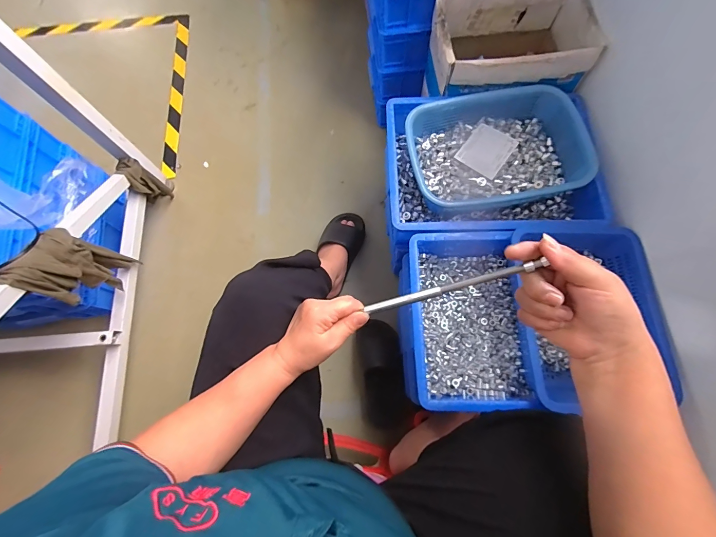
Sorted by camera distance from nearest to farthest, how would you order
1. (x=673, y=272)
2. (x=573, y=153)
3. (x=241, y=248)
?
1. (x=673, y=272)
2. (x=573, y=153)
3. (x=241, y=248)

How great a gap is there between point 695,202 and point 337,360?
2.476ft

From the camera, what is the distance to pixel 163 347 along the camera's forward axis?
3.477 feet

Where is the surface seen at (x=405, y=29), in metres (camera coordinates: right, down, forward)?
(0.111, -0.560, 0.774)

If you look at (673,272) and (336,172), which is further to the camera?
(336,172)

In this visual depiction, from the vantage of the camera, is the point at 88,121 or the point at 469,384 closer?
the point at 469,384

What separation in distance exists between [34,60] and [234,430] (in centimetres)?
75.0

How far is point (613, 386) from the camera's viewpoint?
0.286 meters

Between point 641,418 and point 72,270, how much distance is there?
85.1 cm

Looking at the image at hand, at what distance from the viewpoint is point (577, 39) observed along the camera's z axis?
2.282ft

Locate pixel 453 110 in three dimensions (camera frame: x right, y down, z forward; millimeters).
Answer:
(207, -341, 714)

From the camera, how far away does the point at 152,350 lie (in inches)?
40.78

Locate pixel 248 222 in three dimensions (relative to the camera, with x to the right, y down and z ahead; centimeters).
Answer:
(-37.0, -15.7, 111.7)

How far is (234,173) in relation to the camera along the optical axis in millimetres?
1064

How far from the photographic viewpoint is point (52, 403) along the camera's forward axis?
938 millimetres

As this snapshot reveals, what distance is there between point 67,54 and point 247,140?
0.703 m

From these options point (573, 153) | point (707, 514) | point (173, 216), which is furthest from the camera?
point (173, 216)

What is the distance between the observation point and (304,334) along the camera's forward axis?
39.0 cm

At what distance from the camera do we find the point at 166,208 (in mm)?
1007

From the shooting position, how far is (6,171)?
2.175 feet

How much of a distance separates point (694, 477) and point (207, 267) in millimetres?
1154

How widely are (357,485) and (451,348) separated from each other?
31.1 cm

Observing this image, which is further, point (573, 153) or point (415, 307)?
point (573, 153)
